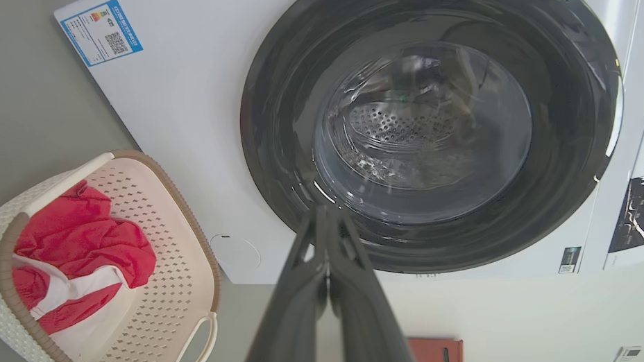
How far is the spot at pixel (422, 306) from me, looking through this camera? Answer: ~56.2 in.
So how far away from us is the spot at pixel (15, 34) in this picture? Answer: ~16.9 in.
The spot at pixel (136, 202) to the spot at pixel (247, 130), how far? Answer: ~7.8 in.
Figure out whether the spot at pixel (7, 74) or the spot at pixel (64, 119) is nearer the camera. Answer: The spot at pixel (7, 74).
Guess how far the spot at pixel (247, 130) is from the lens. Answer: ~19.3 in.
camera to the spot at pixel (136, 202) distance pls Answer: ~20.0 in.
What's the camera depth reading for the spot at pixel (178, 96)? Answer: ~19.8 in.
